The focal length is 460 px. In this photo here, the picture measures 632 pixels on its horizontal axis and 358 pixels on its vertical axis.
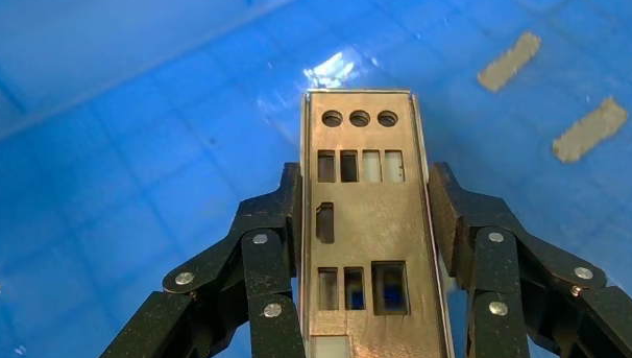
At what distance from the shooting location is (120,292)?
18.3 centimetres

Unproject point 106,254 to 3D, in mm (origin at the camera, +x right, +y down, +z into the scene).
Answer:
(-86, 31, 191)

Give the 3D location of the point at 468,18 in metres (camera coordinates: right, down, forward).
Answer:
(0.087, -0.092, 0.252)

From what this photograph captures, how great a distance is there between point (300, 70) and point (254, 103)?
31 millimetres

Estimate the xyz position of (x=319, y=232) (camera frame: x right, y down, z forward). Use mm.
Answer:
(1, 19, 163)

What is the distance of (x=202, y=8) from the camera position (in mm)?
234

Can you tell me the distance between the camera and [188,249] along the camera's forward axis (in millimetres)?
191

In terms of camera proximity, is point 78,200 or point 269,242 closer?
point 269,242

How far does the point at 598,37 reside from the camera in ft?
0.79

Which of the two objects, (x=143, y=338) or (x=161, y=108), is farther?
(x=161, y=108)

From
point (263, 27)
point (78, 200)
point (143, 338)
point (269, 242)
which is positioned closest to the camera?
point (143, 338)

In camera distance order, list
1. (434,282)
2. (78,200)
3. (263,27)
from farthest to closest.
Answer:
(263,27), (78,200), (434,282)

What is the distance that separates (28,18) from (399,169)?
6.47 inches

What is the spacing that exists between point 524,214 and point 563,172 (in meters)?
0.03

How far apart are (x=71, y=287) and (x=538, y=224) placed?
0.19 meters

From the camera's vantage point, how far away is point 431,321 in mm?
142

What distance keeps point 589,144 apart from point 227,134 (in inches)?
6.79

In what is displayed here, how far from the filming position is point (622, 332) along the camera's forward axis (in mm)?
85

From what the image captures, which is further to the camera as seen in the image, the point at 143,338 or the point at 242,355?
the point at 242,355

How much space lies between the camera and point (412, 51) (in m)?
0.24

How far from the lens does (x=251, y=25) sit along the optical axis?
25.3cm

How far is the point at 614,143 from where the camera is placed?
209 mm

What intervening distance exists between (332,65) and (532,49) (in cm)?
11.0
